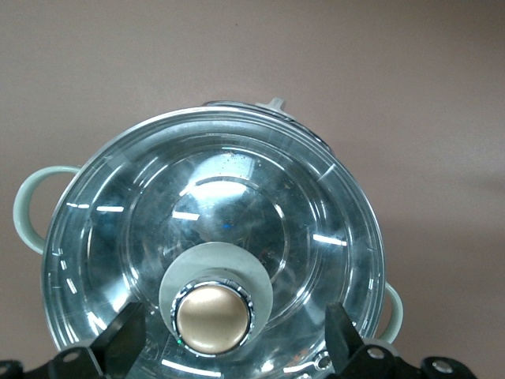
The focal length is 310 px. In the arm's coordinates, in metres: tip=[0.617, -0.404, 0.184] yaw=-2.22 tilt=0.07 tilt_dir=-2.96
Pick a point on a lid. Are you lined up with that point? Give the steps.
Lid: at (239, 249)
Where the gripper would land: (235, 308)
Offset right in the image ≈ 0.003 m
Offset up in the image ≈ 0.025 m
Image right, in the arm's axes = (cos(yaw), sin(yaw)) = (cos(-2.22), sin(-2.22)) = (-0.605, -0.797)
Image up, in the arm's axes = (-sin(yaw), cos(yaw)) = (0.797, -0.605)
Move = offset right · image right + offset up · image up = 0.003 · (-0.605, -0.797) + 0.025 · (0.797, -0.605) = (0.018, -0.018) m
Goal = tip + move = (0.617, -0.404) + (0.018, -0.018) = (0.635, -0.422) m
Distance to move = √(0.018² + (-0.018)²) = 0.025 m
Lined up (within 0.02 m)? 0.025 ≥ 0.02, so no
